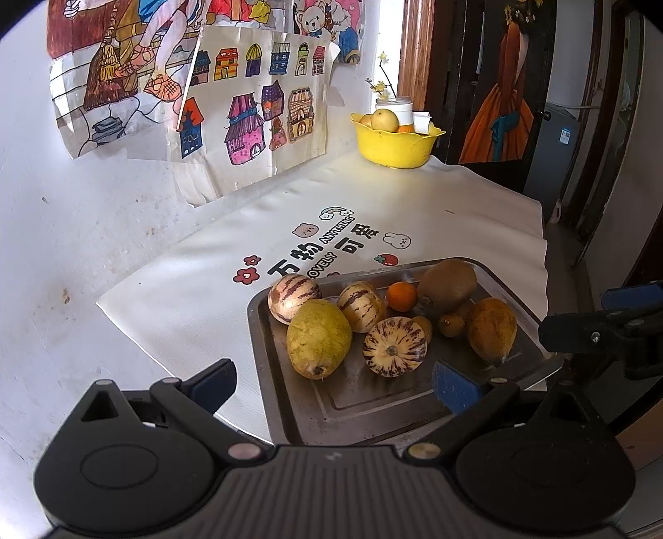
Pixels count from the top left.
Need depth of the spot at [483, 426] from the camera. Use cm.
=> 6.8 cm
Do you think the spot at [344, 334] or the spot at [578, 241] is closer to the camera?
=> The spot at [344, 334]
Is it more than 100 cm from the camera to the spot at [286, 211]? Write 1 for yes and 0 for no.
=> 0
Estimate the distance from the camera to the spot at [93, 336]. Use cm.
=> 28.9 cm
